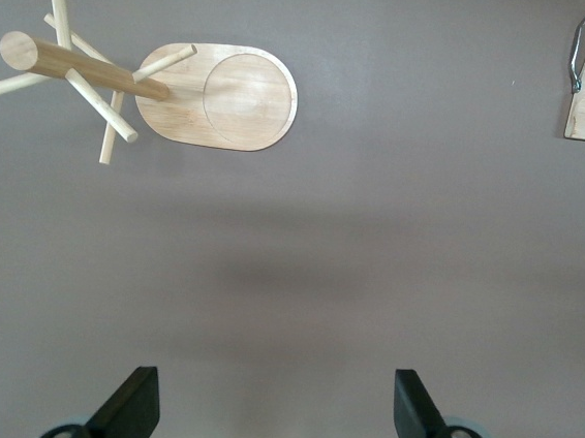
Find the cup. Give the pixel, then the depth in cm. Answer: This photo doesn't show any cup.
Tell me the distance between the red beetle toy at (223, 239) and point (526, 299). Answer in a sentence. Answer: I don't see the red beetle toy anywhere in the frame.
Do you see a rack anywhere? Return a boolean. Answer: true
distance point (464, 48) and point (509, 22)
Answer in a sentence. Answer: A straight line from point (464, 48) to point (509, 22) would be 7 centimeters long.
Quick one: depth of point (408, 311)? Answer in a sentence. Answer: In camera coordinates, point (408, 311) has a depth of 62 centimeters.
